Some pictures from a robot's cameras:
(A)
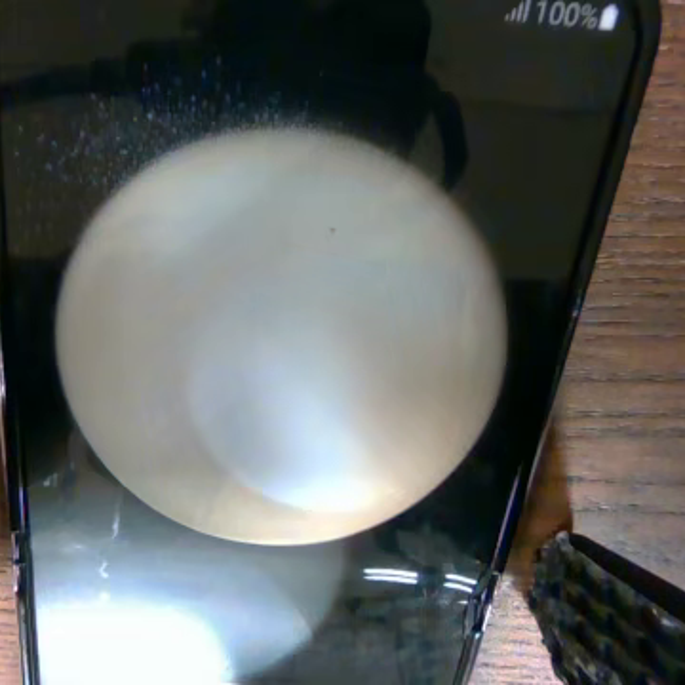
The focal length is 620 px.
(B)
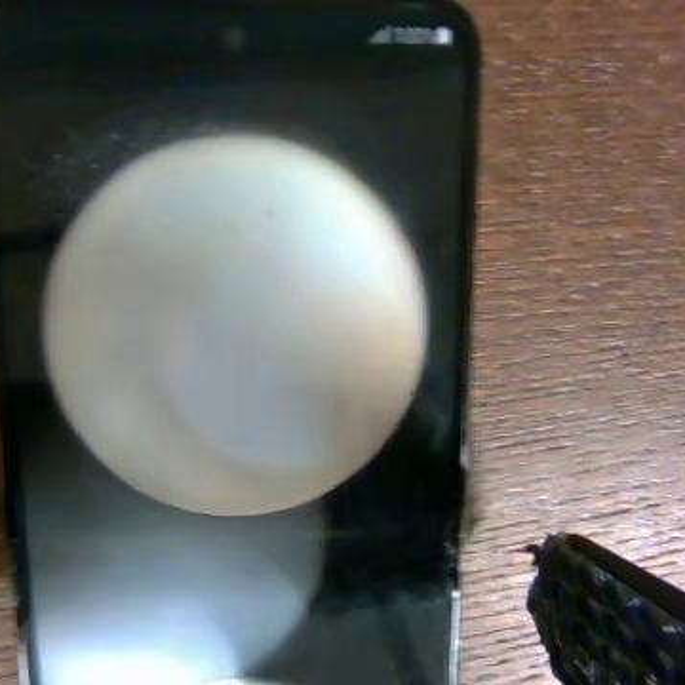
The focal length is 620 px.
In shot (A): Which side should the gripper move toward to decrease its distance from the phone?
right
